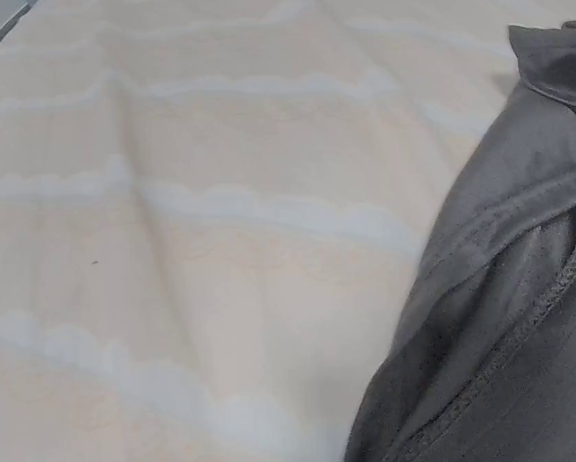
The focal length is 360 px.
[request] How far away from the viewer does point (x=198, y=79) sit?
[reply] 0.192m
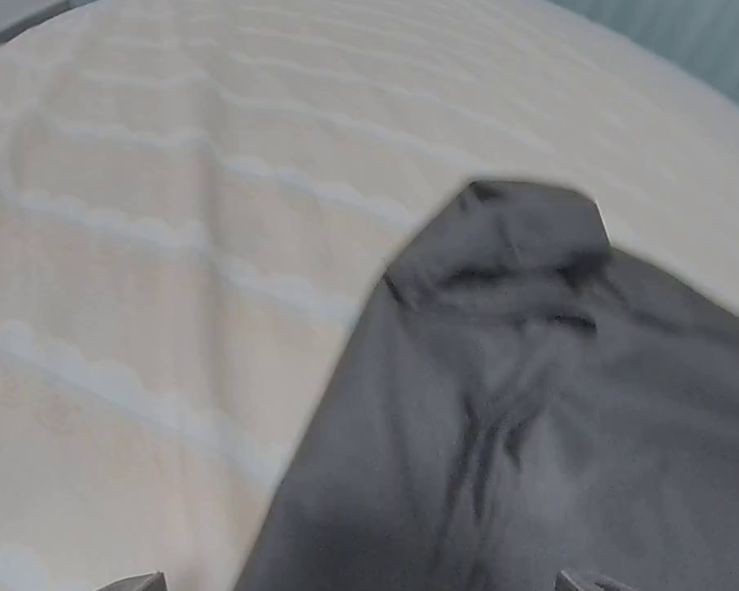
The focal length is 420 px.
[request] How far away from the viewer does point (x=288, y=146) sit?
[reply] 0.255m
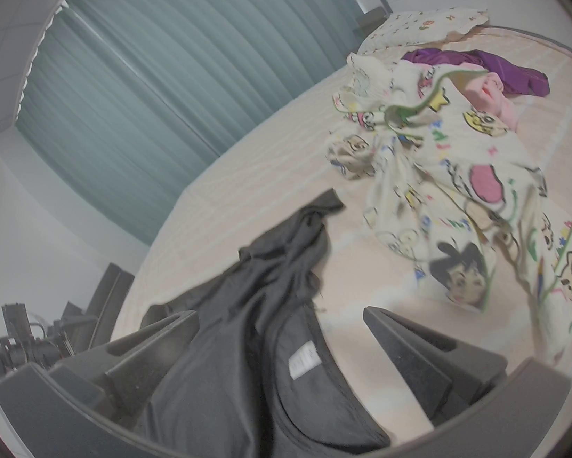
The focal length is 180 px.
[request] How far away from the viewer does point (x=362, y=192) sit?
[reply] 0.216m
